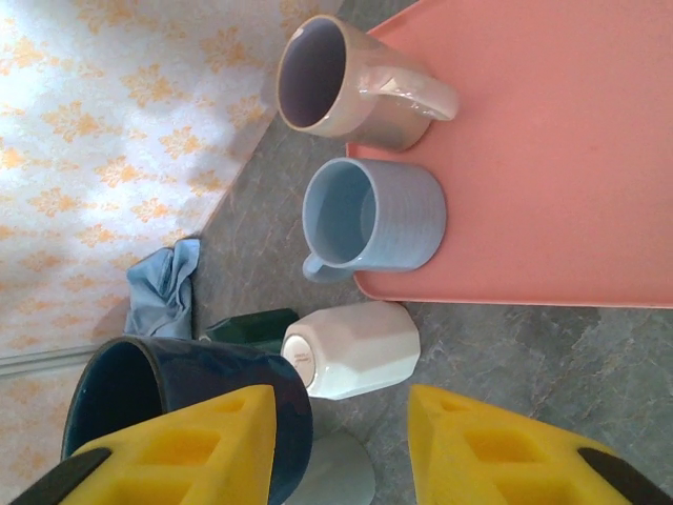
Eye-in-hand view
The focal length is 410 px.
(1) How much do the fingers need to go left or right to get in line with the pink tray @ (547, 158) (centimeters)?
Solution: right: 15.1
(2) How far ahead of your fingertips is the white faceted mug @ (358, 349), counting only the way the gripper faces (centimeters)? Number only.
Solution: 19.6
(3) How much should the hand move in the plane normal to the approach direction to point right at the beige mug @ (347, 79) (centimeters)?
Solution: right: 0.4; up: 5.4
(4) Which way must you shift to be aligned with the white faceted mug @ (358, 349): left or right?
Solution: right
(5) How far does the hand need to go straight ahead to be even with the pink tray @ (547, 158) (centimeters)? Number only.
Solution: 22.9
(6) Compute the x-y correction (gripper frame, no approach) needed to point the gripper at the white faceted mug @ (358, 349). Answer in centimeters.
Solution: right: 1.4; down: 14.7
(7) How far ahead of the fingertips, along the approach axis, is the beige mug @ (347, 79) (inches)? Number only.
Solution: 9.5
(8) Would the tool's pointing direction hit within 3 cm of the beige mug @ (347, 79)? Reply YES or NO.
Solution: NO.
